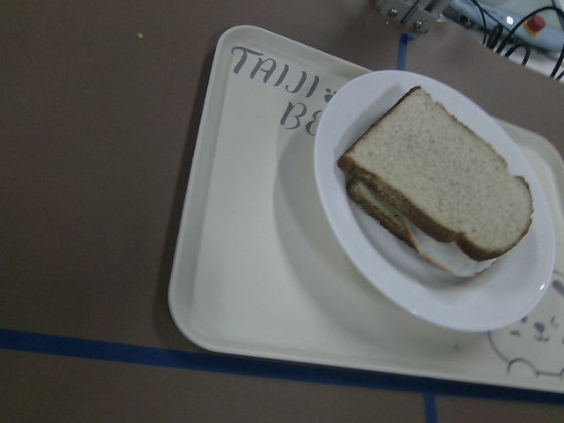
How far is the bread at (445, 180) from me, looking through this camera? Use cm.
31.0 centimeters
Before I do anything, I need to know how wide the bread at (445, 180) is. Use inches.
5.4 inches
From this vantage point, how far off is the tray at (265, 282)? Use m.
0.276 meters
